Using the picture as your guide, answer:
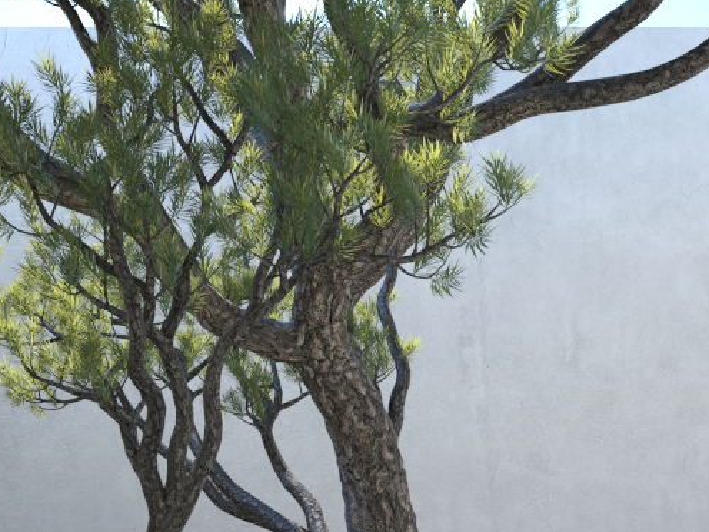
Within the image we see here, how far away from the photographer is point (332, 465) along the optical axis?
506cm

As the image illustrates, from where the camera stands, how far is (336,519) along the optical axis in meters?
5.03

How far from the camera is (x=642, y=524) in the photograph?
16.9ft

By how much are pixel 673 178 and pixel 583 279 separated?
0.58 metres

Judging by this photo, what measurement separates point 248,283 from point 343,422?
0.67m

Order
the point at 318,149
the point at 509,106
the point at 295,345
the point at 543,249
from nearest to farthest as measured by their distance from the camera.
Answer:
the point at 318,149 → the point at 509,106 → the point at 295,345 → the point at 543,249

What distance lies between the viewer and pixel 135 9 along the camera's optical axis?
5.90 ft

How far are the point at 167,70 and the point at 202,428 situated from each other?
349 cm

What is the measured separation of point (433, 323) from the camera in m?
5.18

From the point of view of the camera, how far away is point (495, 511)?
5.10m

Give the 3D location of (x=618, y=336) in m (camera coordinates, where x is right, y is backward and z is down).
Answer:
(1.10, -5.25, 0.29)

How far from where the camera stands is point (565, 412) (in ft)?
17.0

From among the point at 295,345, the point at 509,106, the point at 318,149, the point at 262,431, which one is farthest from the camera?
the point at 262,431

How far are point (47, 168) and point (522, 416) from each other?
3.77 meters

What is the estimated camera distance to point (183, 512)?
1.66 meters

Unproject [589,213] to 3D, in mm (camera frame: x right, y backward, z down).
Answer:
(976, -5302, -214)

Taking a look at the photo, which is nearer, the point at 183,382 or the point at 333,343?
the point at 183,382

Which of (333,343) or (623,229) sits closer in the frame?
(333,343)

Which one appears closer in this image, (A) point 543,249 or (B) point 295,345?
(B) point 295,345

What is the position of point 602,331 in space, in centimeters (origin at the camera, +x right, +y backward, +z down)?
(103, -524, 27)

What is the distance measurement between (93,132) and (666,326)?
4126 millimetres

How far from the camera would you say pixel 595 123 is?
535cm

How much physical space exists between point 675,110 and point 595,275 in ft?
2.53
